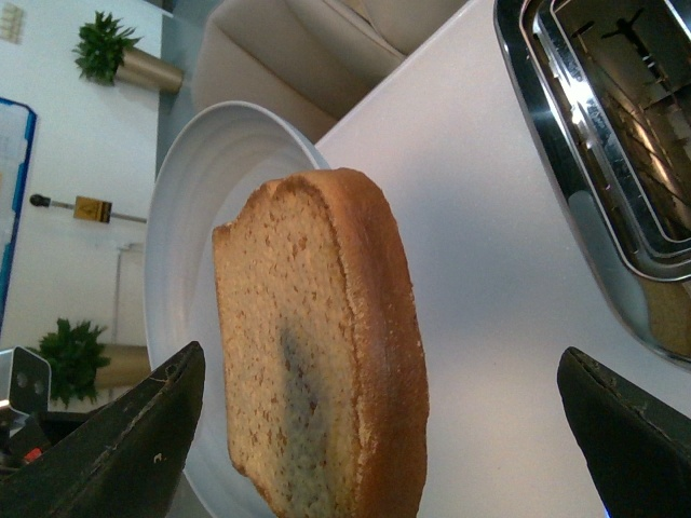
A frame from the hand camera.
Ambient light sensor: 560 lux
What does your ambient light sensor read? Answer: 560 lux
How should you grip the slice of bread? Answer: Grip it gently by its crust so that it doesn't get crushed or torn.
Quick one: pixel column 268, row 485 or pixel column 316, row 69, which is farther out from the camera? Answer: Checking pixel column 316, row 69 against pixel column 268, row 485, the farther from the camera turns out to be pixel column 316, row 69.
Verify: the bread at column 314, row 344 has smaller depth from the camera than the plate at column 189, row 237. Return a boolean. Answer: true
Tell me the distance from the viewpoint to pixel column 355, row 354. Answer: Looking through the camera, pixel column 355, row 354 is about 9.7 centimetres away.
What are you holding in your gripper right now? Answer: My gripper's fingers are apart and don't appear to be holding anything.
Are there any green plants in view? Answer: Yes, there are green plants in the background on the left.
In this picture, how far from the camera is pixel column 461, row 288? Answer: The z-distance from the camera to pixel column 461, row 288 is 47.1 centimetres.
